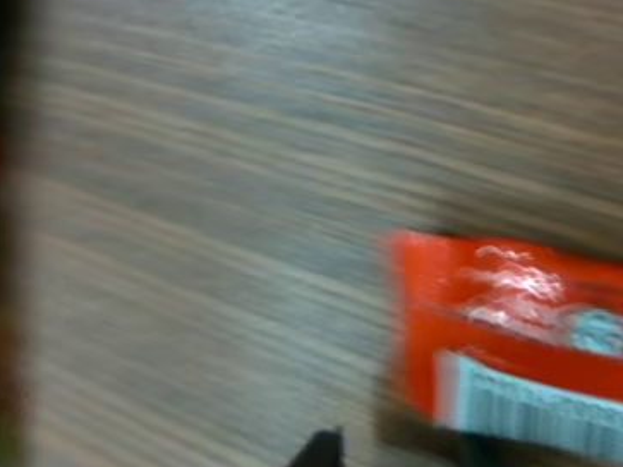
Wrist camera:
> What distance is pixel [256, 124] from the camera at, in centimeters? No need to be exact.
9 centimeters.
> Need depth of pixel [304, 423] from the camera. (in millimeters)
109 millimeters.
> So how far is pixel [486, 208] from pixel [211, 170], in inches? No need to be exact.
2 inches.
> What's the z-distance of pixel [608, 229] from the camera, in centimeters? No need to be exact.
7 centimeters.
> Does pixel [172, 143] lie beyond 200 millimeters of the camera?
No.
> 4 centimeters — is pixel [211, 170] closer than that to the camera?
No.
